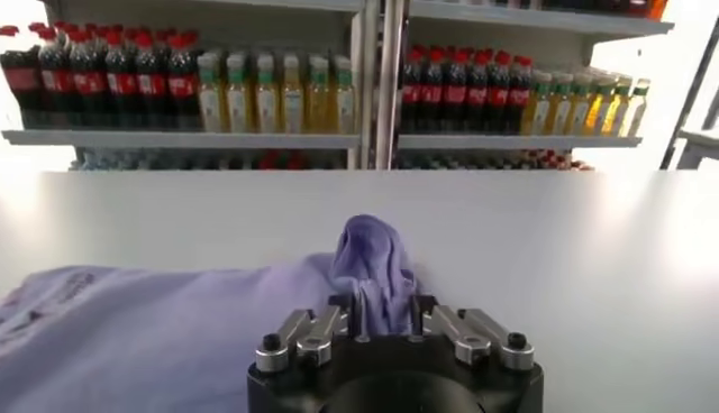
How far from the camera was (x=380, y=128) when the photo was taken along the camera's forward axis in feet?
3.145

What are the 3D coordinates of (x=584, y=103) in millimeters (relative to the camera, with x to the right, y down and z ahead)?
(712, -343, 1161)

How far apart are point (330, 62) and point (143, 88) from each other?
0.492 metres

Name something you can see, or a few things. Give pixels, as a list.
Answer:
- shirt [371, 251]

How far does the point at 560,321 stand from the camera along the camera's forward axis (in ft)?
0.902

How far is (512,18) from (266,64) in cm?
69.1

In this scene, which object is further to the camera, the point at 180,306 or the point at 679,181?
the point at 679,181

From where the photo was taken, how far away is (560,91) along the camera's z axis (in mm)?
1141

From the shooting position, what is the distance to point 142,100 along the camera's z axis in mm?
940

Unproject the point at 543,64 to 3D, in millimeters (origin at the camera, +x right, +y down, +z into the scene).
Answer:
(703, -565, 1406)

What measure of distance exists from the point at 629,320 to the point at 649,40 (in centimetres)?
140.8

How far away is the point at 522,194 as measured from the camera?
502 mm

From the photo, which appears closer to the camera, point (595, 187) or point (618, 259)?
point (618, 259)

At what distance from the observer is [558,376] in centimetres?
22.8

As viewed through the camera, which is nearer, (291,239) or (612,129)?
(291,239)

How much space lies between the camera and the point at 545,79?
1.120 meters

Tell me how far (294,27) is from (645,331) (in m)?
1.277

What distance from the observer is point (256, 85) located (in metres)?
0.997
